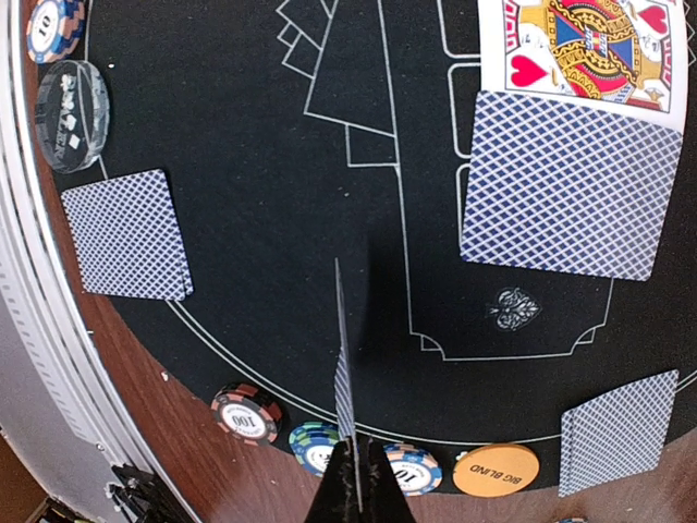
Q: Let me know the depth of pixel x=115, y=320.
[1] 0.093 m
[2] 0.044 m
[3] 0.021 m
[4] 0.196 m
A: [4]
Q: What's the depth to pixel x=423, y=70?
[1] 0.212 m
[2] 0.114 m
A: [2]
Q: Say the depth of pixel x=80, y=183.
[1] 0.248 m
[2] 0.161 m
[3] 0.104 m
[4] 0.068 m
A: [2]
Q: distance camera pixel x=95, y=49
[1] 0.131 m
[2] 0.030 m
[3] 0.063 m
A: [1]
Q: Say which is nearer to the lens: pixel x=335, y=208 or pixel x=501, y=28.
[1] pixel x=501, y=28
[2] pixel x=335, y=208
A: [1]
Q: Could you check if pixel x=564, y=37 is closer to the camera than 0.04 m?
[1] No
[2] Yes
A: [1]
Q: What's the straight distance from pixel x=501, y=28 over to pixel x=80, y=183?
[1] 0.211 m
[2] 0.377 m
A: [1]
